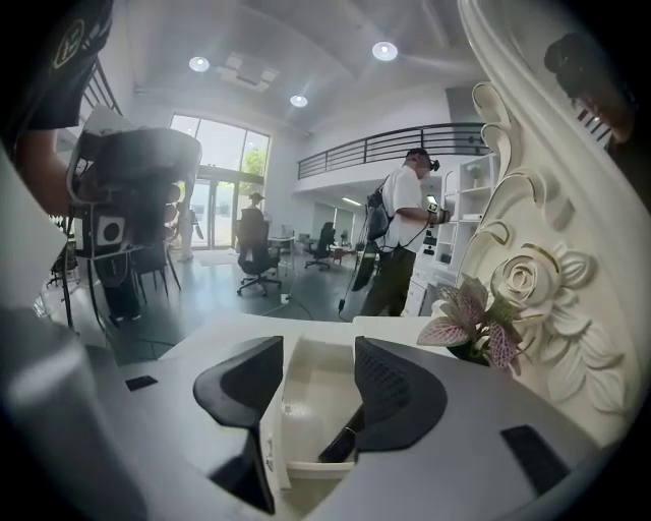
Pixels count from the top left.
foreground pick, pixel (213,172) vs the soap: can't see any soap
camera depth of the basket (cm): no basket in view
